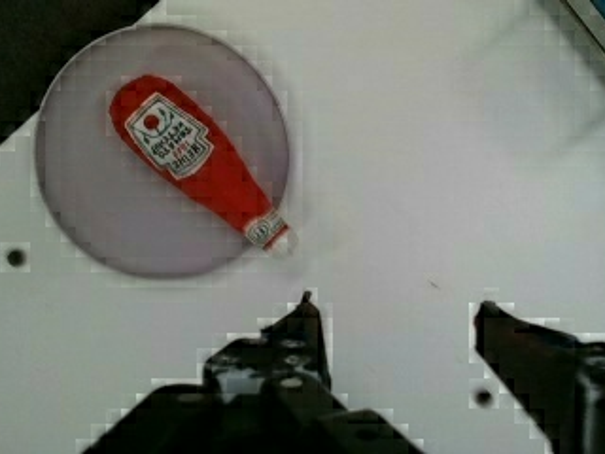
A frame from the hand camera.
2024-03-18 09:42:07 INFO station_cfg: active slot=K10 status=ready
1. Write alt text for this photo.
A robot gripper hovers over a pale surface near a round plate holding a bottle-shaped item.
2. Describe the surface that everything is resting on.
A plain, whitish flat surface
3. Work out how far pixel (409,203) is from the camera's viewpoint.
55.6cm
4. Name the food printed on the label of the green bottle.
The bottle is red; it's ketchup.
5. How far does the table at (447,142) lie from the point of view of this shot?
55.9cm
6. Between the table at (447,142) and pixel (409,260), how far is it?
11.7cm
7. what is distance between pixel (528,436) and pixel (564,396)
48.5cm
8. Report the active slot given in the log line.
K10
